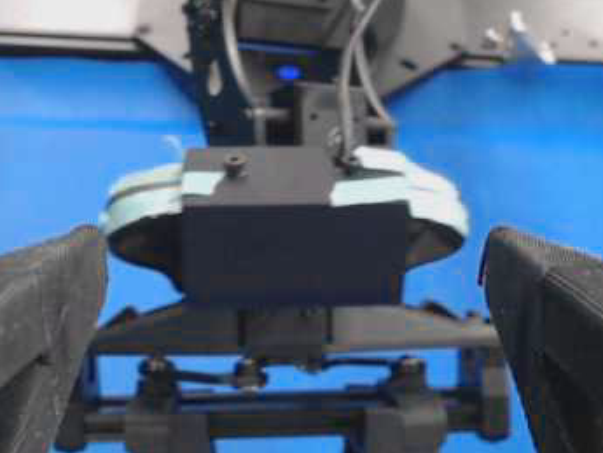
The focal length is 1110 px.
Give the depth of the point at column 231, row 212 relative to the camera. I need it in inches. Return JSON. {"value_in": 10.1}
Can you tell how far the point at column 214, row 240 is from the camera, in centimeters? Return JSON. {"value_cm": 26.0}
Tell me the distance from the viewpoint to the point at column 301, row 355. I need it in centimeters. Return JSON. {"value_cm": 30.6}
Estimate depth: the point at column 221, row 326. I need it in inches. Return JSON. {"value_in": 11.9}
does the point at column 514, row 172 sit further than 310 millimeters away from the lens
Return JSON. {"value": true}
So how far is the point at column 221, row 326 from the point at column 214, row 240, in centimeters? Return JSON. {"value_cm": 4.9}
